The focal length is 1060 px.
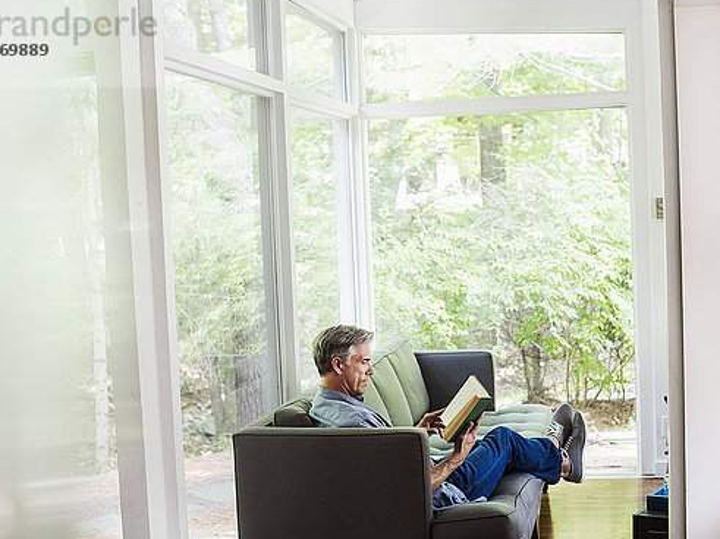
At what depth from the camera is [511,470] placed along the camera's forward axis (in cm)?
447

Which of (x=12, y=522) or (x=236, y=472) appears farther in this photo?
(x=236, y=472)

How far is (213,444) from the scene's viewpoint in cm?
409

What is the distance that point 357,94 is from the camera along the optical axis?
6.23 m

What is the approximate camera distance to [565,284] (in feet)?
20.6

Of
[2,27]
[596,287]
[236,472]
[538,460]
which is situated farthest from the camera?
[596,287]

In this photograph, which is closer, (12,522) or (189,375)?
(12,522)

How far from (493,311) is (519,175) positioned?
2.74ft

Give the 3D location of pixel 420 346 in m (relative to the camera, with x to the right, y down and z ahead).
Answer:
(0.37, 0.47, 6.42)

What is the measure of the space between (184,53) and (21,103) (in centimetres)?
79

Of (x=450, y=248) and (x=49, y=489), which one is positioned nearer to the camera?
(x=49, y=489)

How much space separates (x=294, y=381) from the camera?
4959mm

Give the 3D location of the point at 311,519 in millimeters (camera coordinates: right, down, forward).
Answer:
(-169, 875, 3695)

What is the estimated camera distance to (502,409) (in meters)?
5.91

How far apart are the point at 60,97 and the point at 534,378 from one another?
3847 mm

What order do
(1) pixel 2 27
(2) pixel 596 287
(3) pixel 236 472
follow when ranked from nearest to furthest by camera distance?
1. (1) pixel 2 27
2. (3) pixel 236 472
3. (2) pixel 596 287

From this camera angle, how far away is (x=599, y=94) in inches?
241

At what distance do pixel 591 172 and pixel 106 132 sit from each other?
11.8ft

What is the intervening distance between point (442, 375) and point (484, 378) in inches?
9.3

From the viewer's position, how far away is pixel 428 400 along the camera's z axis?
5886 mm

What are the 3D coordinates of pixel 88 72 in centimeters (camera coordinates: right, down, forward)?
(-85, -62, 332)

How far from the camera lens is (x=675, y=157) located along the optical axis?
3.33 metres

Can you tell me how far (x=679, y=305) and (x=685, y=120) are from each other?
0.59 metres
